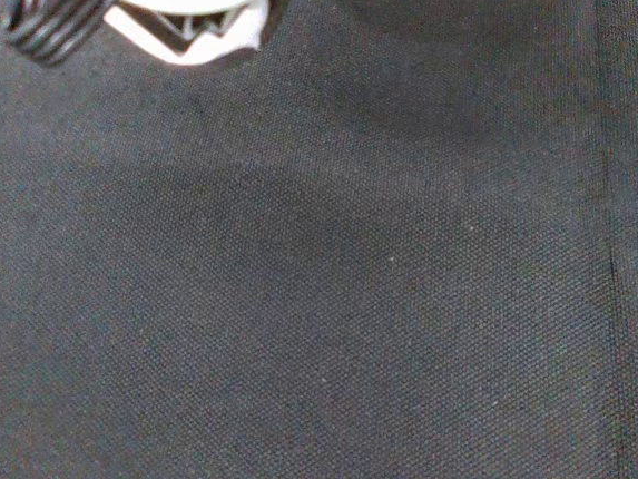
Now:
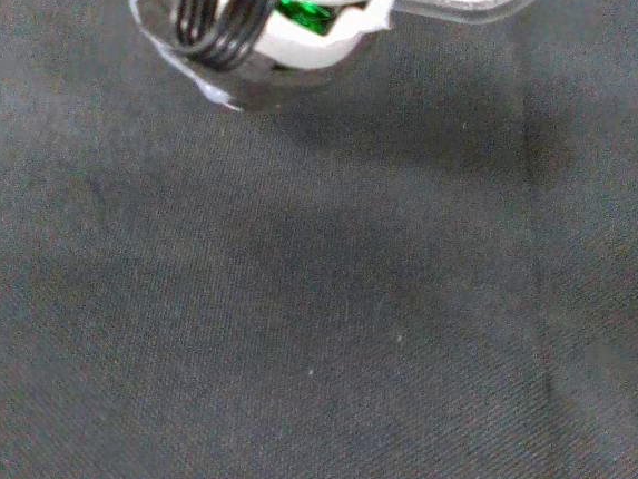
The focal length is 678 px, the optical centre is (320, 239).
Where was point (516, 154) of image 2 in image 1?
[586, 52]
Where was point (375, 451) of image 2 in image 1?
[449, 323]
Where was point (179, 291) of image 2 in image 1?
[275, 192]
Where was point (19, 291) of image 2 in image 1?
[142, 195]
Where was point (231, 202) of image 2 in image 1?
[315, 111]
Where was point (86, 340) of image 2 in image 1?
[200, 234]
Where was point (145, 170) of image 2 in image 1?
[239, 86]
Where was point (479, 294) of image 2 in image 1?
[546, 187]
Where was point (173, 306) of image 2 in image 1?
[270, 205]
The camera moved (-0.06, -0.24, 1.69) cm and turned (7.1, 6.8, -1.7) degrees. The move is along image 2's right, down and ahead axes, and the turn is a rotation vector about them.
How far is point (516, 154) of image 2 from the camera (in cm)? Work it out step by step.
In image 1: (586, 52)
Lens distortion: small
With the camera's turn undone = (586, 52) rotated by (-7.1, -6.8, 1.7) degrees = (495, 151)
Disparity in x = 495 − 516 = -21 px
Pixels from centre = 495 − 320 = 175 px
Depth = (focal length × move right − pixels from centre × move ahead) / disparity = (678 × (-0.06) − 175 × 1.69) / (-21) = (-40.68 − 295.75) / (-21) = -336.43 / (-21) = 16.0 cm
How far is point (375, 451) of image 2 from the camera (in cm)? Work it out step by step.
In image 1: (449, 323)
Lens distortion: small
With the camera's turn undone = (449, 323) rotated by (-7.1, -6.8, 1.7) degrees = (365, 411)
Disparity in y = 411 − 451 = -40 px
Pixels from centre = 411 − 239 = 172 px
Depth = (focal length × move down − pixels from centre × move ahead) / disparity = (678 × (-0.24) − 172 × 1.69) / (-40) = (-162.72 − 290.68) / (-40) = -453.4 / (-40) = 11.3 cm
